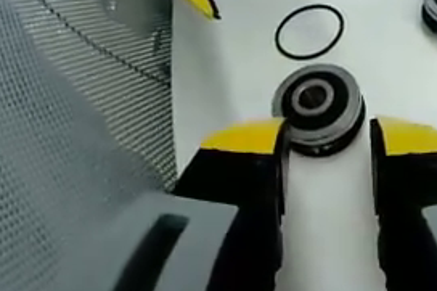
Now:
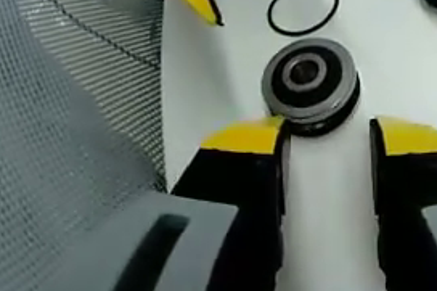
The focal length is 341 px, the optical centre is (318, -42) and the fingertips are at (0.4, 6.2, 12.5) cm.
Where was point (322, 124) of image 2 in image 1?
[329, 146]
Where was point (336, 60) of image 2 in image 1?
[343, 86]
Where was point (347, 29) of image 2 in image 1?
[352, 53]
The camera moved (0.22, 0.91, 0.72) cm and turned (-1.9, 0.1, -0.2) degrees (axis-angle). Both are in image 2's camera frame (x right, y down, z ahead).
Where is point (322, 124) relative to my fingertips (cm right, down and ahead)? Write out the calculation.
Match in image 1: (329, 146)
Lens distortion: too large to triangulate
Depth ≈ 12.5 cm
Right of the camera ≈ 0.2 cm
Down from the camera ≈ 6.6 cm
From the fingertips = (right, down, depth) − fingertips = (0.2, 6.6, 12.5) − (0.4, 6.2, 12.5) = (-0.2, 0.4, 0.0) cm
Between the fingers? yes
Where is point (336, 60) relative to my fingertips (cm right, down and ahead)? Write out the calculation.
Match in image 1: (343, 86)
Lens distortion: too large to triangulate
Depth ≈ 13.9 cm
Right of the camera = (x − centre x) × depth / focal length = (336 − 318) × 13.9 / 341 = 0.7 cm
Down from the camera = (y − centre y) × depth / focal length = (60 − (-42)) × 13.9 / 341 = 4.2 cm
From the fingertips = (right, down, depth) − fingertips = (0.7, 4.2, 13.9) − (0.4, 6.2, 12.5) = (0.3, -2.0, 1.4) cm
Between the fingers? no
